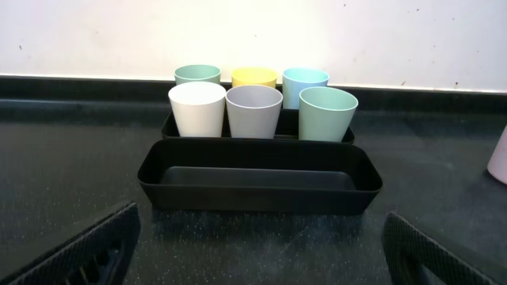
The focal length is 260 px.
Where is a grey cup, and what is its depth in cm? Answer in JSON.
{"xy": [254, 100], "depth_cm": 37.0}
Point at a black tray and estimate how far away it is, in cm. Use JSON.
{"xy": [298, 176], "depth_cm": 34.0}
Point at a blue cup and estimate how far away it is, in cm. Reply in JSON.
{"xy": [296, 83], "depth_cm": 38.9}
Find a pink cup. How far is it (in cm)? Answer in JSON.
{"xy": [497, 165], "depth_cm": 34.3}
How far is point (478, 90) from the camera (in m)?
0.48
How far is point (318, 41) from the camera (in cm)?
43.5
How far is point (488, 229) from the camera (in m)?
0.27
